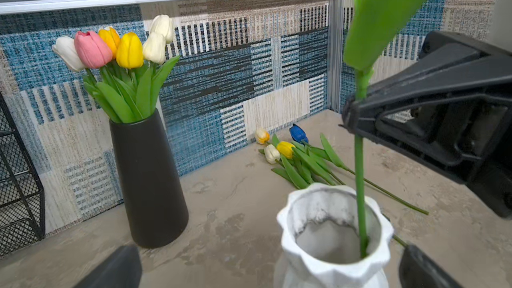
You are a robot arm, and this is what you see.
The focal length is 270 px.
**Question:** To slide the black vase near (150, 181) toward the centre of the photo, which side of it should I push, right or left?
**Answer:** Left.

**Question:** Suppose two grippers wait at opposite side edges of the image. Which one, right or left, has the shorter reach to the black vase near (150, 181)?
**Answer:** Left.

